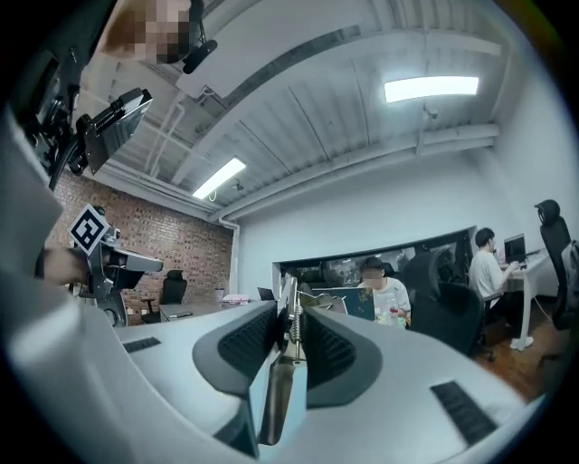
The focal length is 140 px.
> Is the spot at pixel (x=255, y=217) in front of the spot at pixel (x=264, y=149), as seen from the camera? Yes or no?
no
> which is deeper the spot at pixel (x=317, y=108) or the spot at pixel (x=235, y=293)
the spot at pixel (x=235, y=293)
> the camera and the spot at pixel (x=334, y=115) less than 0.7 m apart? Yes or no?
no
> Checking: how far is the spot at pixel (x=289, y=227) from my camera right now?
2.45 m
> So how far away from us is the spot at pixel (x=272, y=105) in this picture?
1.19 m
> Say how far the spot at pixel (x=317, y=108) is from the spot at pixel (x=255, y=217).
2.32 m
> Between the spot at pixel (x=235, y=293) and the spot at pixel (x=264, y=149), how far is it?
2.58 m
